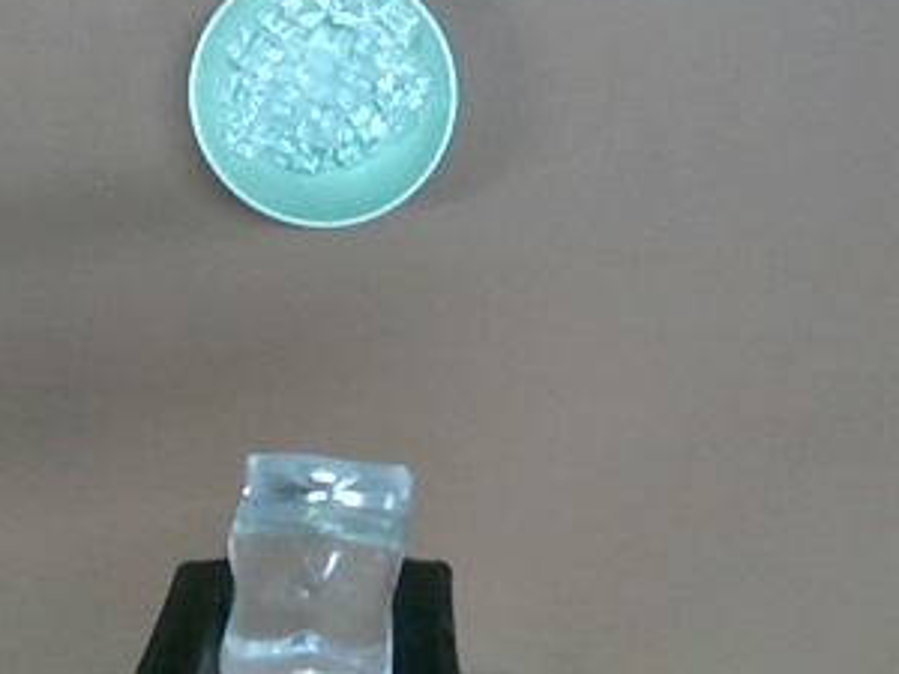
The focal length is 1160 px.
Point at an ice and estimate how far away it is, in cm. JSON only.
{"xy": [316, 543], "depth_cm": 16.0}
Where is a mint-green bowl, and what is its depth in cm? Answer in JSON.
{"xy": [337, 196], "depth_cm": 61.2}
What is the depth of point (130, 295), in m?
0.65
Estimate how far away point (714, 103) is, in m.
0.63
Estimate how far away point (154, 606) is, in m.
0.69
